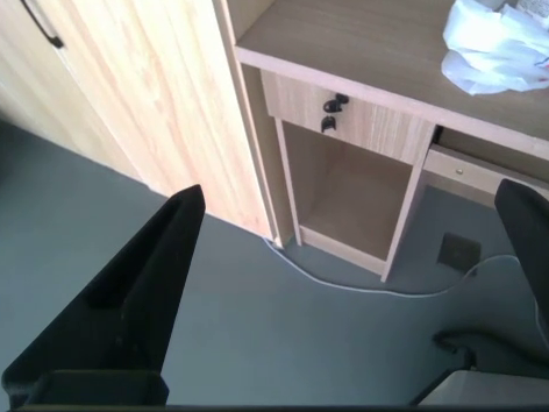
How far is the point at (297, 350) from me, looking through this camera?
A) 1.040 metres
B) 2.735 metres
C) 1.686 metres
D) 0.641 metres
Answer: A
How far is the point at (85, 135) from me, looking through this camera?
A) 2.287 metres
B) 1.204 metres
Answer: B
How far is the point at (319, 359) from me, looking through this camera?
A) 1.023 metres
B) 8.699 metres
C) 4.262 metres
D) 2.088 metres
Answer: A
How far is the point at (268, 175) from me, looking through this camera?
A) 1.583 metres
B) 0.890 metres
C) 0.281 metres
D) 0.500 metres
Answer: B
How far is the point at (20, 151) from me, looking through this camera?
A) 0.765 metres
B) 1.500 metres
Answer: B
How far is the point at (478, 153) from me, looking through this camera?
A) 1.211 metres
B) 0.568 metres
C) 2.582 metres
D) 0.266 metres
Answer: B
